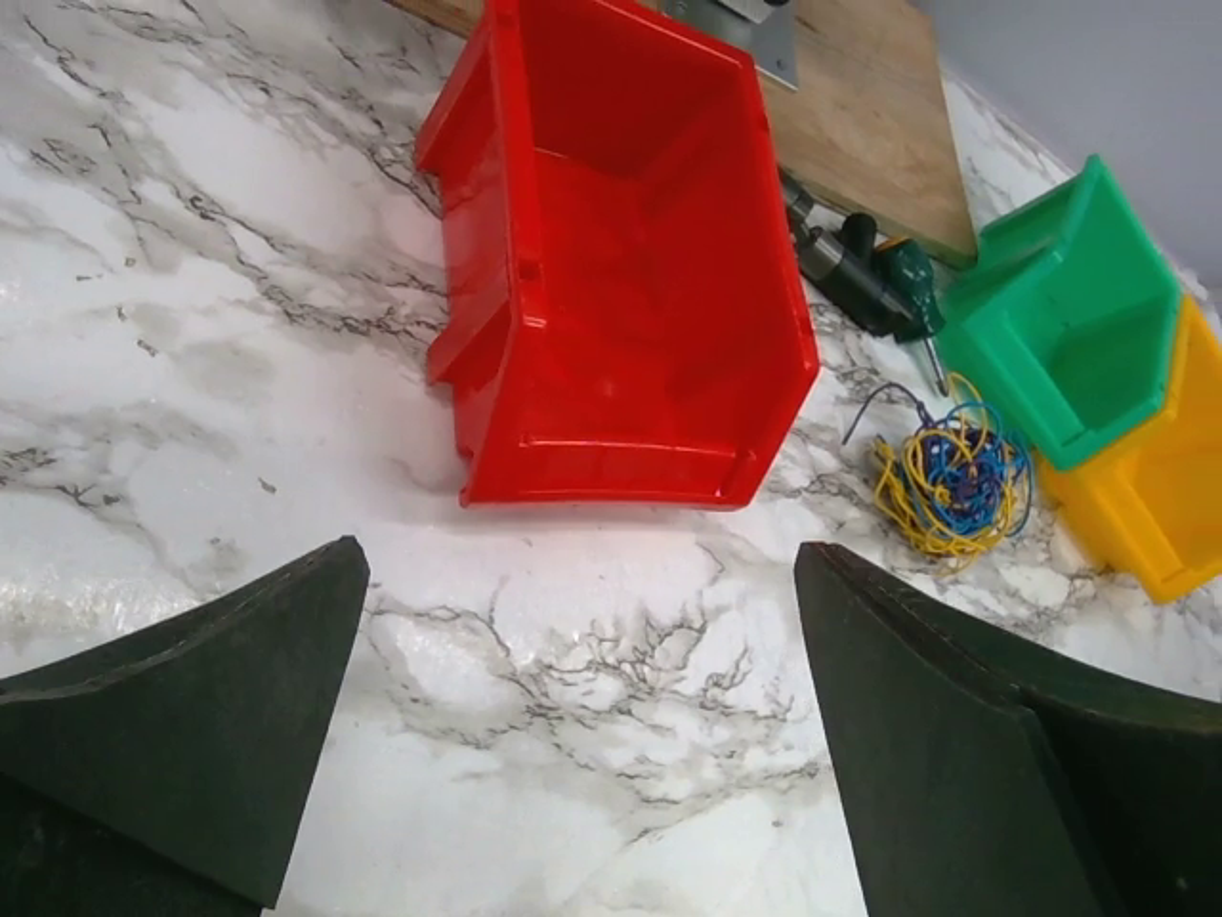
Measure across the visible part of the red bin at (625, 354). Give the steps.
Real span ~ 12.7 cm
Edge pixels: (447, 262), (788, 244)
Span in the image = sqrt((788 - 447)**2 + (262 - 244)**2) = 341 px
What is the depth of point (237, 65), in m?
0.264
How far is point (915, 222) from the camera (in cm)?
47.3
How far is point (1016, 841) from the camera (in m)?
0.070
